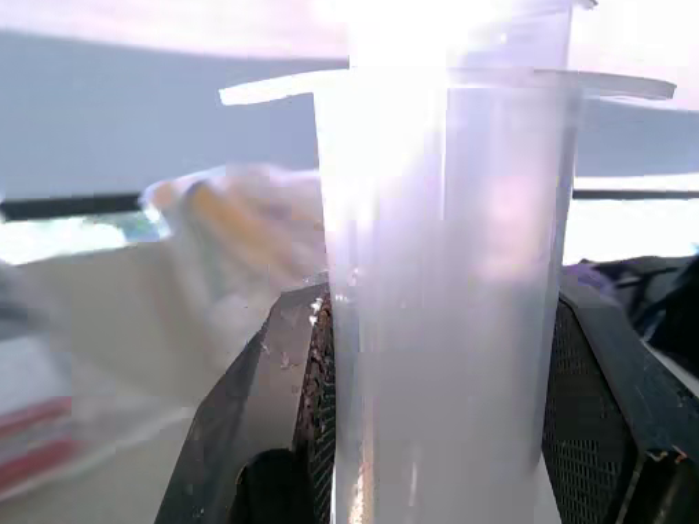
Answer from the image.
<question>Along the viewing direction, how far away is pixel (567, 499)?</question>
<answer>Approximately 7.4 cm.</answer>
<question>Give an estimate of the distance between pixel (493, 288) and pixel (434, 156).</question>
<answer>Best guess: 2.0 cm.</answer>
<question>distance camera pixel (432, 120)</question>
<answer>Close to 6.7 cm.</answer>
